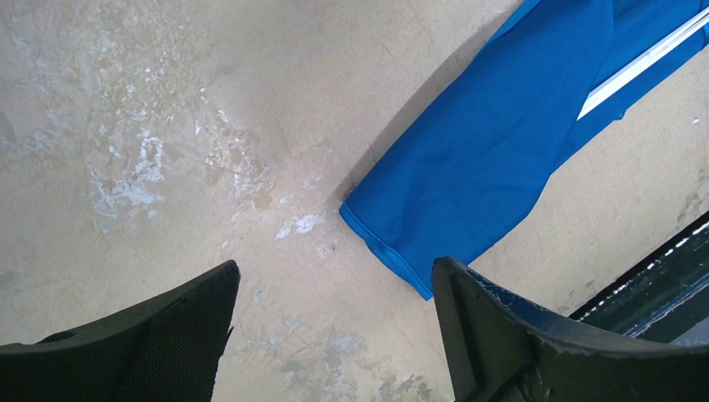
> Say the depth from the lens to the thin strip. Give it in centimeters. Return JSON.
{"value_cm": 23.8}
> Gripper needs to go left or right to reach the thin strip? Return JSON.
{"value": "right"}
